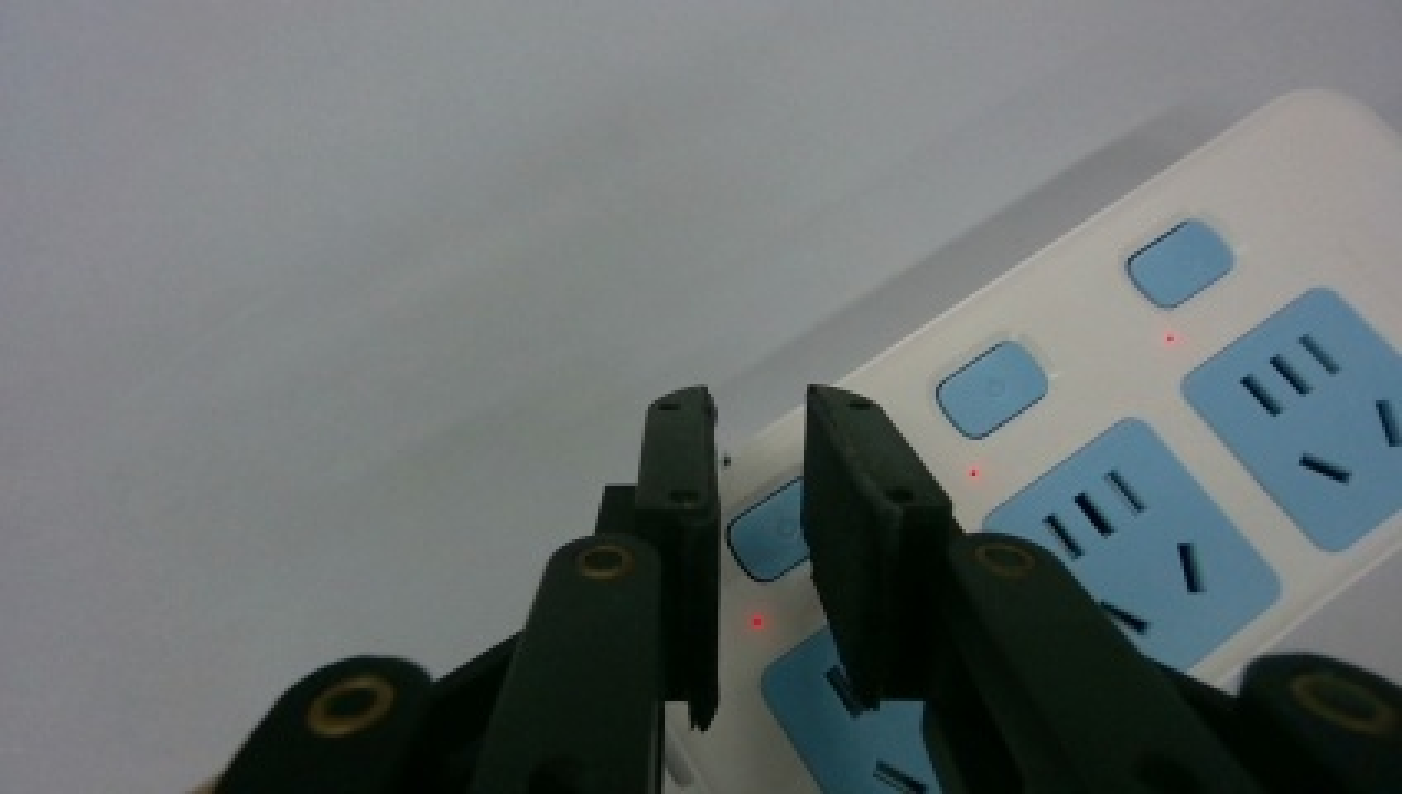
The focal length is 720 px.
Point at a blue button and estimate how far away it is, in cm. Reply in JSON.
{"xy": [1182, 263], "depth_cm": 12.5}
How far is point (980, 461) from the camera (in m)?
0.12
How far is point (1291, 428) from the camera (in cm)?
11.7
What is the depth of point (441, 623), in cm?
14.3
